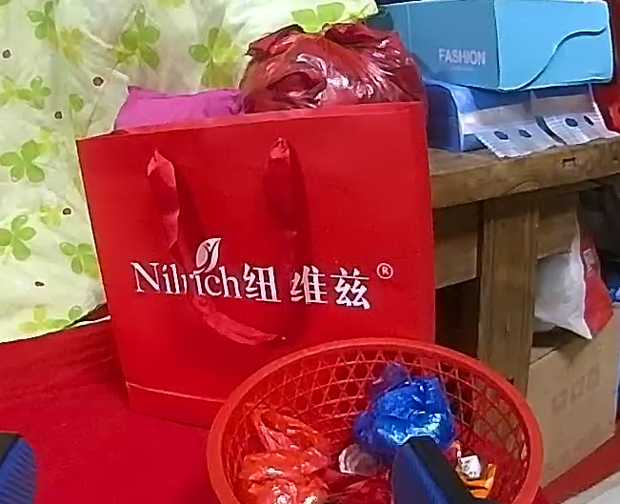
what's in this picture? a big red paper bag stuffed with things stands behind a red plastic basket holding crumpled wrappers, with a wooden table and some boxes off to the right.
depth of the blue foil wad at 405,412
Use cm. 44 centimeters
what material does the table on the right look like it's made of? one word wood
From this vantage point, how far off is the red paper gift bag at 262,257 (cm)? 54 centimeters
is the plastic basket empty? no, there's stuff in it
